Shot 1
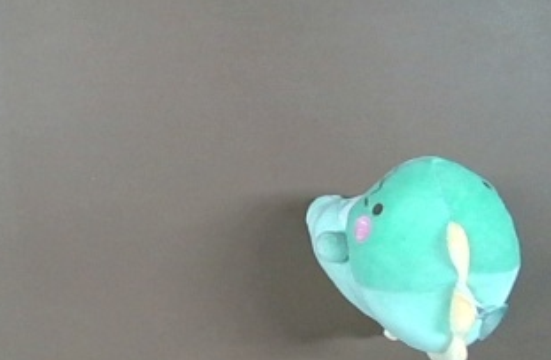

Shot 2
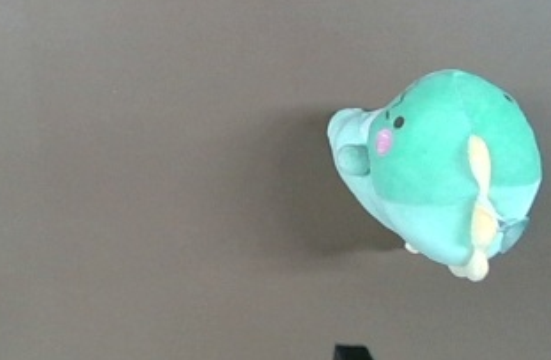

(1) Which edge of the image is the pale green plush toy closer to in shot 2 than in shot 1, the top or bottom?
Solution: top
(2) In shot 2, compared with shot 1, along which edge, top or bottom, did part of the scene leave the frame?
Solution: top
